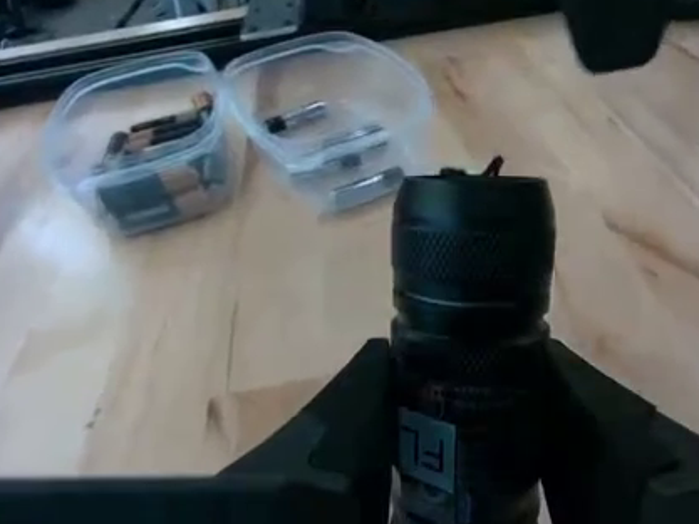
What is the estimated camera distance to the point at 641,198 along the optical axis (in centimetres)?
25.9

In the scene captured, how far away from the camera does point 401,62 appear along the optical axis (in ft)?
1.419

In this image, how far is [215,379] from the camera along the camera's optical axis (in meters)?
0.227

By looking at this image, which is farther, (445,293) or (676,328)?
(676,328)

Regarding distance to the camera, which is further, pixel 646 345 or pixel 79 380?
pixel 79 380

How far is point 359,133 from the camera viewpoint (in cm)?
33.9

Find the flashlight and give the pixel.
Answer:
[470,297]

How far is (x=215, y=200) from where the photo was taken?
0.318 m

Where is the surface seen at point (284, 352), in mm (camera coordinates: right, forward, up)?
(-27, 230, -38)

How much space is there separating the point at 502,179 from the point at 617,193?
21.5 centimetres

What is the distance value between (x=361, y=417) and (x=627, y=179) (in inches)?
10.02

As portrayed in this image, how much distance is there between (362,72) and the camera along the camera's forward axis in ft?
1.396

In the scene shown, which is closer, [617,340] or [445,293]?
[445,293]

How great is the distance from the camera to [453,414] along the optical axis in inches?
3.37

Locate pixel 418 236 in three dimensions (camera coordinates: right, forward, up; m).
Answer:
(0.011, 0.086, 0.004)

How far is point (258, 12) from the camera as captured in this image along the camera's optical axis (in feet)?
1.697

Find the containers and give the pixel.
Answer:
(242, 121)

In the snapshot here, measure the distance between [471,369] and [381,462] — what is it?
0.024 metres

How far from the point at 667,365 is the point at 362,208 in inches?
6.63
